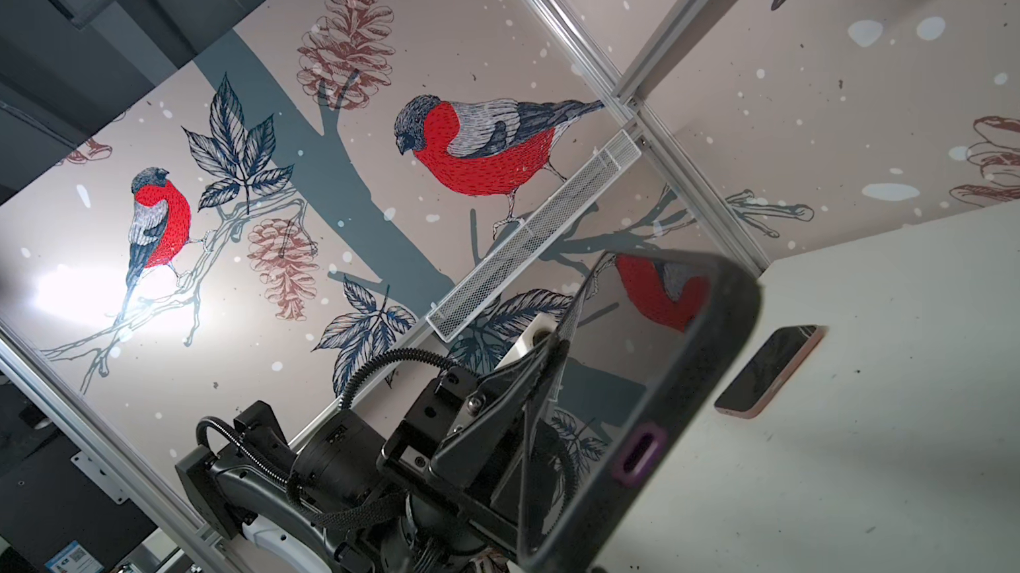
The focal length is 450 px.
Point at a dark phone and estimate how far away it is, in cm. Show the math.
Position in the image: (770, 367)
Edge pixels: (731, 414), (807, 325)
Apparent size = √((807 - 731)² + (414 - 325)²) = 117 px
Physical size ≈ 15.2 cm
Depth = focal length × physical size / apparent size = 450 × 15.2 / 117 = 58.5 cm
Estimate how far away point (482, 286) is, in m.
0.756
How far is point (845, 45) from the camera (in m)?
0.542
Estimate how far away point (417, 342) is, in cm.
76.2
